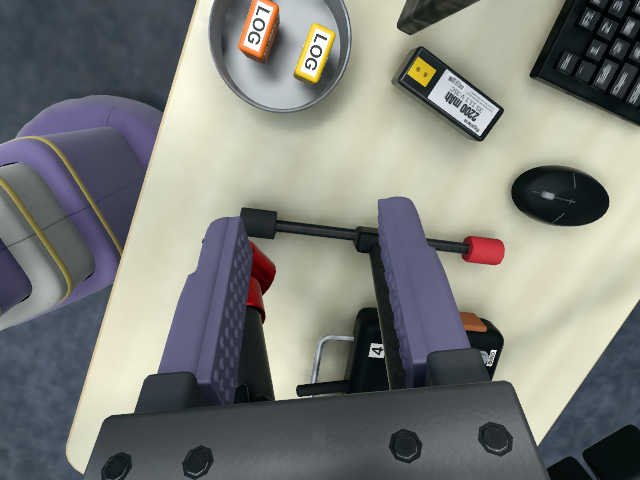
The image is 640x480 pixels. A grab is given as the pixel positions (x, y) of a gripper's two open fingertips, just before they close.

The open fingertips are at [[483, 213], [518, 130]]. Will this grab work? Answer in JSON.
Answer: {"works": false, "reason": "misses"}

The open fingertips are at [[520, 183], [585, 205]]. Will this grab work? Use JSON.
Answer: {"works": false, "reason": "too_narrow"}

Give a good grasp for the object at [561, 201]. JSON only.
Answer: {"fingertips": [[548, 231], [566, 155]]}

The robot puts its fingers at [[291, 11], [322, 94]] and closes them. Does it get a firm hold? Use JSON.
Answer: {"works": false, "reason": "blocked"}

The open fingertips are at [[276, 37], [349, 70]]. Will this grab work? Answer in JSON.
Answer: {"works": false, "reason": "blocked"}

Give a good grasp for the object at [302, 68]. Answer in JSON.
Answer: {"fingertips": [[292, 45], [333, 65]]}

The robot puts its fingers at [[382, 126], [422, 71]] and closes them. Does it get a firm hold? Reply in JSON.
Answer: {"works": false, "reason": "finger_hits_object"}

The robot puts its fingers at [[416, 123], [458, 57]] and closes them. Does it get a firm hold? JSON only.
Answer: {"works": true}

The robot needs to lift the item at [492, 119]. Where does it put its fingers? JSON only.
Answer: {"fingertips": [[425, 124], [463, 67]]}

